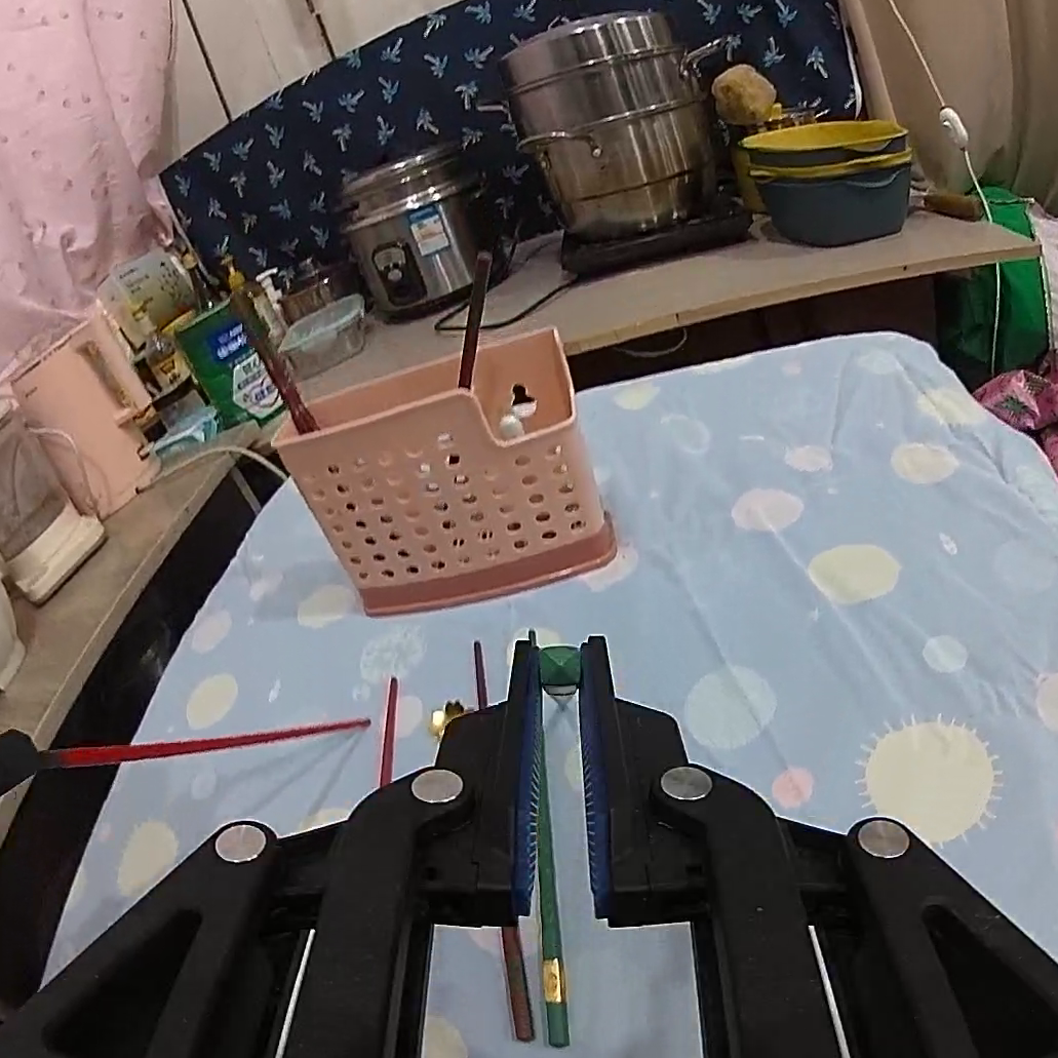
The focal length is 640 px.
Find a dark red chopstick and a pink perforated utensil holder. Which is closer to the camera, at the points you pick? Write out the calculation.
Dark red chopstick: pixel (520, 1016), depth: about 19.5 cm
Pink perforated utensil holder: pixel (435, 511), depth: about 38.5 cm
Compare the depths: 19.5 < 38.5
Closer: dark red chopstick
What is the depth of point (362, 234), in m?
0.924
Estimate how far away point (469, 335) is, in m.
0.324
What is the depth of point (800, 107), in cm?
90.4
